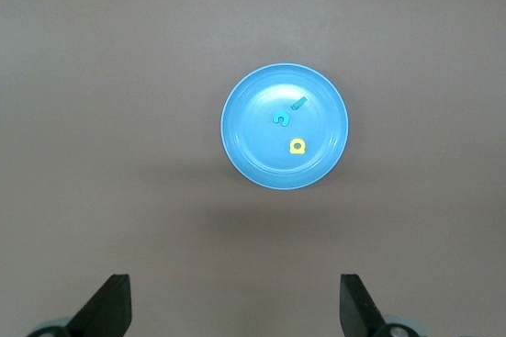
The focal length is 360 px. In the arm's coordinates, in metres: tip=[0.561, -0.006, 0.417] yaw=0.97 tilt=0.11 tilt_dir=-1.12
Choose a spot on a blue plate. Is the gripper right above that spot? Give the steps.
Blue plate: at (284, 116)
Spot straight below the gripper: (266, 139)
Error right in the picture: about 0.029 m
Error up in the picture: about 0.038 m
Picture right, in the arm's axes = (cos(yaw), sin(yaw)) = (cos(0.97), sin(0.97)) = (0.565, 0.825)
Picture up, in the arm's axes = (-sin(yaw), cos(yaw)) = (-0.825, 0.565)
Move = error right * picture right + error up * picture up = 0.029 * (0.565, 0.825) + 0.038 * (-0.825, 0.565) = (-0.015, 0.045) m
Goal = tip + move = (0.561, -0.006) + (-0.015, 0.045) = (0.546, 0.039) m
Distance to move = sqrt((-0.015)^2 + 0.045^2) = 0.047 m
Lined up (within 0.02 m)? 0.047 >= 0.02, so no
